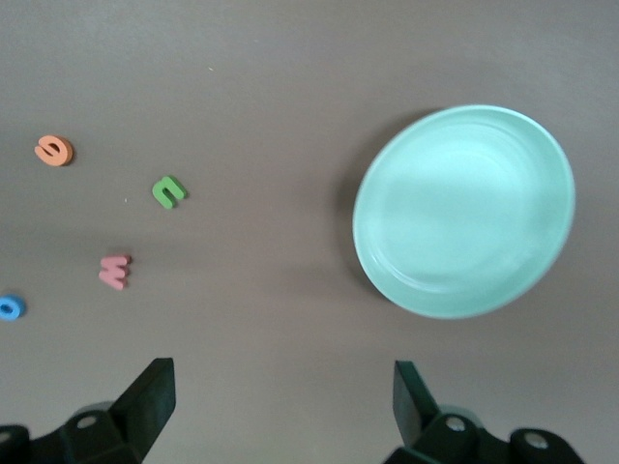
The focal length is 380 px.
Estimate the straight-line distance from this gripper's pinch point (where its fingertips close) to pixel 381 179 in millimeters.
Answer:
212

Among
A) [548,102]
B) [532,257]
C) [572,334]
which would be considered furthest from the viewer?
[572,334]

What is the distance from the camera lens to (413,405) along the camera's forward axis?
0.388ft

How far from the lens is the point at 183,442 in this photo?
444 millimetres

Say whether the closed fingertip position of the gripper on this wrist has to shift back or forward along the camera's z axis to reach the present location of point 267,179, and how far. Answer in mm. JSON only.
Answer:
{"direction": "forward", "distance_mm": 177}

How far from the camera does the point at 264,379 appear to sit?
0.417 metres

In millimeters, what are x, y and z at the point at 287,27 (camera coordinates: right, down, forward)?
(-19, -166, 300)

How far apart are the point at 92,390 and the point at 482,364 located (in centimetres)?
43.8

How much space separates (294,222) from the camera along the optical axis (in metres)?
0.356

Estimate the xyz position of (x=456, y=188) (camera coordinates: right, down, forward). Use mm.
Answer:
(134, -41, 344)

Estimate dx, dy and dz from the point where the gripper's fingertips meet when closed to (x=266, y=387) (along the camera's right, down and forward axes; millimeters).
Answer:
(-40, 114, 257)

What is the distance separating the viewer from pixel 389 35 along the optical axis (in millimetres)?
304

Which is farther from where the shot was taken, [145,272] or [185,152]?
[145,272]

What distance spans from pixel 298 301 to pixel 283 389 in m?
0.115

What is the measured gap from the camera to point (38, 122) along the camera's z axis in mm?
317

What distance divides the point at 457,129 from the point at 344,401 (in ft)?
1.041

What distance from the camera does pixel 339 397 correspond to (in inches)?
16.87

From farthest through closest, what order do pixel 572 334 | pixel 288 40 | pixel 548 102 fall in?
pixel 572 334 > pixel 548 102 > pixel 288 40

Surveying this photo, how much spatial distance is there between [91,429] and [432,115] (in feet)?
0.971

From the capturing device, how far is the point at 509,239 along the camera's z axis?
36.2 centimetres

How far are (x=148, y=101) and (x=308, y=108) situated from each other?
13.5cm

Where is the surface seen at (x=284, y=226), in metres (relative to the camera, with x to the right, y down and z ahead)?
(-0.026, -0.006, 0.357)

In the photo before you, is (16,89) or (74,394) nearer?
(16,89)

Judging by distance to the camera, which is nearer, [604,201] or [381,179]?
[381,179]

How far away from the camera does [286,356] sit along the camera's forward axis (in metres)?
0.407

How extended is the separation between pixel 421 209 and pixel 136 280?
0.286m

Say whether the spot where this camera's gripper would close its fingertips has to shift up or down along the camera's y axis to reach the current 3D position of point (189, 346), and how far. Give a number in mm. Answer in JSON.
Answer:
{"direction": "down", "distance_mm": 61}
